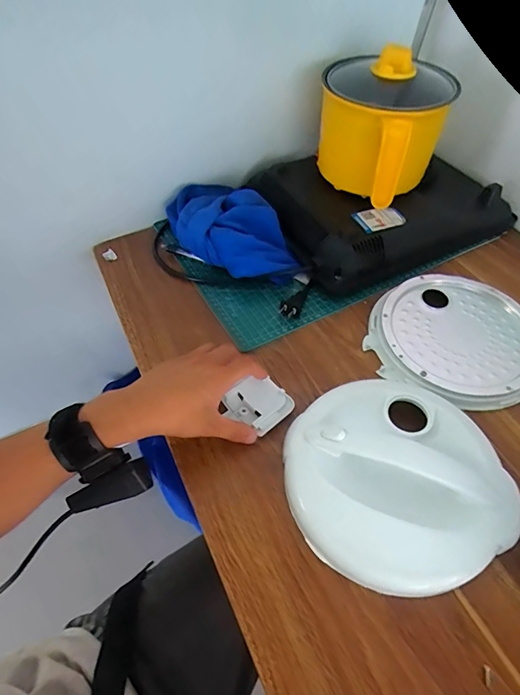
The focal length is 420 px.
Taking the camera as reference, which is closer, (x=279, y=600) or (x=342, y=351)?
(x=279, y=600)

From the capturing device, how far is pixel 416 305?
53.5 cm

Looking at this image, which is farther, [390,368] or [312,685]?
[390,368]

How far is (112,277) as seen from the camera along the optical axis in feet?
1.97

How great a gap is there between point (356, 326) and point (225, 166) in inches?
12.44

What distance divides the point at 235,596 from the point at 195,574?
17.8 cm

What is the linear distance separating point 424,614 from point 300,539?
114 mm

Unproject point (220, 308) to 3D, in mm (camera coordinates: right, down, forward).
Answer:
(-53, -52, 555)

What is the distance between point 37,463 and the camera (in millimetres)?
339

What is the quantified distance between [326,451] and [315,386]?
0.312ft

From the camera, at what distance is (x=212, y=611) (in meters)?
0.46

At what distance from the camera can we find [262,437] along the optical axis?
1.427 feet

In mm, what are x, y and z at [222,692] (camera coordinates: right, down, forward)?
(-40, 371, 442)

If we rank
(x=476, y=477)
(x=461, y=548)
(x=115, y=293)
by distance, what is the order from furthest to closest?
(x=115, y=293) > (x=476, y=477) > (x=461, y=548)

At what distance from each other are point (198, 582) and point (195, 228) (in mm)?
448

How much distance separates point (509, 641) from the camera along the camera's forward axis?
33.5 cm

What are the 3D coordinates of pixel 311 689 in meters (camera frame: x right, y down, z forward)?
(0.039, 0.258, 0.311)

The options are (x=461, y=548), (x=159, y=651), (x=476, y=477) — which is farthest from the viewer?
(x=159, y=651)

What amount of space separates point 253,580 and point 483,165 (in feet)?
2.23

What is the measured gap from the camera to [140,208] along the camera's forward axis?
576 millimetres

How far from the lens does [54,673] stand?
0.39m

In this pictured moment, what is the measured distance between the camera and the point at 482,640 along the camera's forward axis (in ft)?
1.08

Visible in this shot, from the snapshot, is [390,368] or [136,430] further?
[390,368]
